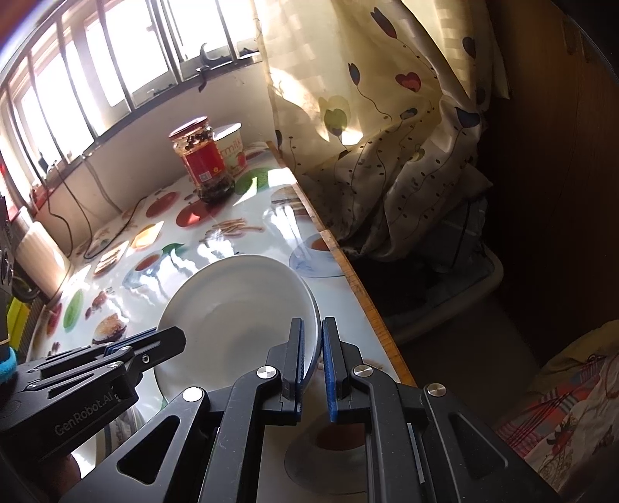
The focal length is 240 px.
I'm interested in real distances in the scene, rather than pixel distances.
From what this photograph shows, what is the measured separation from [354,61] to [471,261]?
54.0 centimetres

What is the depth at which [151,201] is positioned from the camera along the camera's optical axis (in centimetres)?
46.4

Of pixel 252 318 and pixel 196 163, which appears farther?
pixel 196 163

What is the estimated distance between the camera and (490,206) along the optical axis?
0.581m

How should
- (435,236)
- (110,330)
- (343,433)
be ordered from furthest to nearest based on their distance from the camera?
(435,236) → (110,330) → (343,433)

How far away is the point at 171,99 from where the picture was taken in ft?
1.283

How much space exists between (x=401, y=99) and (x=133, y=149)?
0.623 meters

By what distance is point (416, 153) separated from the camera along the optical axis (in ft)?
1.125

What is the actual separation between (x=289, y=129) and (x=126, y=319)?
0.437 metres

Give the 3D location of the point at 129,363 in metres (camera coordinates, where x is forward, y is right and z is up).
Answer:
(0.081, -0.085, -0.047)

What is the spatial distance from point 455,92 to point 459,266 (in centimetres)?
39.4

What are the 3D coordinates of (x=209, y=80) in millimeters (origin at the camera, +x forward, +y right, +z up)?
(391, -231, 421)

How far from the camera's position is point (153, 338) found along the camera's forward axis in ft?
0.382

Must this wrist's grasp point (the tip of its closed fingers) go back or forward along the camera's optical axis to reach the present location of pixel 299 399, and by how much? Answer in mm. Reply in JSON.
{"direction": "back", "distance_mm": 57}

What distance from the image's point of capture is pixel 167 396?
106 mm

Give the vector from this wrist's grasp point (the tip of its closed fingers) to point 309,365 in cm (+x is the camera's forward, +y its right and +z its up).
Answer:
(-2.4, -0.1, -1.2)

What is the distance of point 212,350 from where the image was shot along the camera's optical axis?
0.495 feet

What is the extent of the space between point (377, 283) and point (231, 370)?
16.68 inches

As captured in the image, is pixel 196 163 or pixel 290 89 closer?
pixel 196 163

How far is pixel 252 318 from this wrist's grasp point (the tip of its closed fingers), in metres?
0.047

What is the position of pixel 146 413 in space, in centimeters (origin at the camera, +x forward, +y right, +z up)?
(14.8, -15.1, -14.0)

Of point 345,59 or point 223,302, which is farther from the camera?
point 345,59

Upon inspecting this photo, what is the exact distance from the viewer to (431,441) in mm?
47

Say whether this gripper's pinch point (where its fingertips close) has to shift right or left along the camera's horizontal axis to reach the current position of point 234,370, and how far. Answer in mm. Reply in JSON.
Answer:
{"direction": "left", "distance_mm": 52}

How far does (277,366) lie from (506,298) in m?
0.930

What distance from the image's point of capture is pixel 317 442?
12.3cm

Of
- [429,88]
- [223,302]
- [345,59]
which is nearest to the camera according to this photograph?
[223,302]
